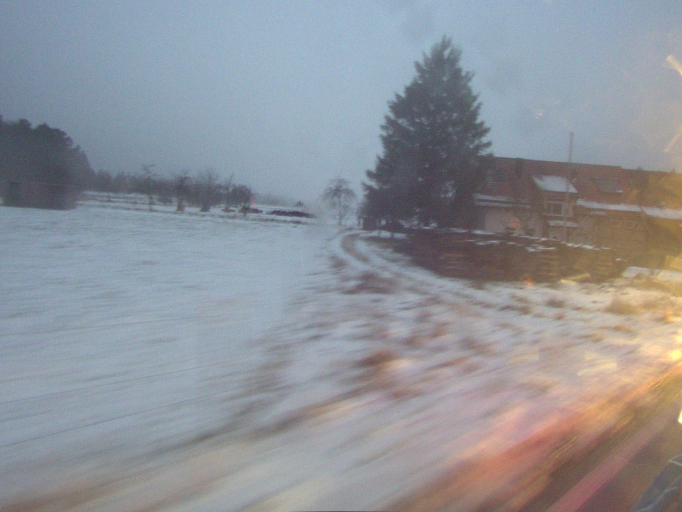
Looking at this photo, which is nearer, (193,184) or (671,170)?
(671,170)

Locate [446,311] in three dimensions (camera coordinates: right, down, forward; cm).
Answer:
(249, 127, 1000)

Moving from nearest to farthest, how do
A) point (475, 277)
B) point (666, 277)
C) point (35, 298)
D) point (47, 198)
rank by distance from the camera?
point (35, 298) < point (475, 277) < point (666, 277) < point (47, 198)

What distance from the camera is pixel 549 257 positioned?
1805cm

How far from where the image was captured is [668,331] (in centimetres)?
813

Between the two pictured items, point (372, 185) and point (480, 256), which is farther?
point (372, 185)

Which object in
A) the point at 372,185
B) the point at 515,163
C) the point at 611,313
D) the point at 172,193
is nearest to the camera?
the point at 611,313

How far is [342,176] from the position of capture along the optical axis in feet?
202

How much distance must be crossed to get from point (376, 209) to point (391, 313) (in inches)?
1143

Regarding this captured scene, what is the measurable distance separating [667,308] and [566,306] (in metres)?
2.71

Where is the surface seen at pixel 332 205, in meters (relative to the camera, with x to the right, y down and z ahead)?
(-1.24, -6.97, 61.10)

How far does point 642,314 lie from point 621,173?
3639 centimetres

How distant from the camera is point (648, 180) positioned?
3959cm

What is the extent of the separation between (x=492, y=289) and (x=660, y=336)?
6857 mm

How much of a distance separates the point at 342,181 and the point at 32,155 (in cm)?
4392

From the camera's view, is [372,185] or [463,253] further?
[372,185]

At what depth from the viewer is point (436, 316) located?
932 centimetres

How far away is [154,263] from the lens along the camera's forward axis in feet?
45.8

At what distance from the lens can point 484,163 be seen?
35058 millimetres

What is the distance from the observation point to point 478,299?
40.2ft

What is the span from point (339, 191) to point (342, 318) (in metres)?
54.3

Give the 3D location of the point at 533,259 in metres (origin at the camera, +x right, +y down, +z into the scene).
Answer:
(8.12, 0.14, 17.73)

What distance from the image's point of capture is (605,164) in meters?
40.6
